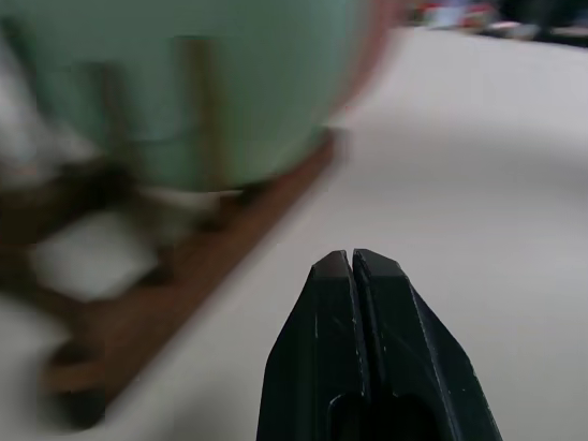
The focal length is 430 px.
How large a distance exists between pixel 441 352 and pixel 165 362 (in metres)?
0.119

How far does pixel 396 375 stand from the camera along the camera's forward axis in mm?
60

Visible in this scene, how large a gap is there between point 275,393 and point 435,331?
28mm

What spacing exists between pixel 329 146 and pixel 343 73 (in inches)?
4.23

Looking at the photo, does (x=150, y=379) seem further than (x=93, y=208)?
No

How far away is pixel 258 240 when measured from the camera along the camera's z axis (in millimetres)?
214

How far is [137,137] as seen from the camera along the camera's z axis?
0.186m

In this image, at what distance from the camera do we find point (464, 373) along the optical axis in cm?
6.2

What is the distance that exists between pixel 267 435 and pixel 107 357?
101mm

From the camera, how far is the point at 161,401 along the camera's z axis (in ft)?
0.465

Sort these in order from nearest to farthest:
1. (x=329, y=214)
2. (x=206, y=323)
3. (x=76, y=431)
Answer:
1. (x=76, y=431)
2. (x=206, y=323)
3. (x=329, y=214)

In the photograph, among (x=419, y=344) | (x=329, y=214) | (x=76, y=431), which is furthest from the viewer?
(x=329, y=214)

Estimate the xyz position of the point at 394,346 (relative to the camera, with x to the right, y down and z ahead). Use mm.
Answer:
(15, 19, 64)

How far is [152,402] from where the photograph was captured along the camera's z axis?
0.141m

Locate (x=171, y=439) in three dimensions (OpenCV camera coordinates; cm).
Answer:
(-3.8, 6.8, 13.0)

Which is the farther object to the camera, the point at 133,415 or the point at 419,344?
the point at 133,415

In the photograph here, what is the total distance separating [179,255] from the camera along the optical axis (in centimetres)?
17.7

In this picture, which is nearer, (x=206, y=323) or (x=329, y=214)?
(x=206, y=323)

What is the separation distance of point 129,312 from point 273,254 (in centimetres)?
7.4

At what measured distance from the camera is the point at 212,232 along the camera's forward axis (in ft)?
0.631

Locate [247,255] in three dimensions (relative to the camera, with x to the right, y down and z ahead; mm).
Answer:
(-22, 17, 206)

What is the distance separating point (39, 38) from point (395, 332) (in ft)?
0.631

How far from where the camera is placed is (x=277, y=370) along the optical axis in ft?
0.209
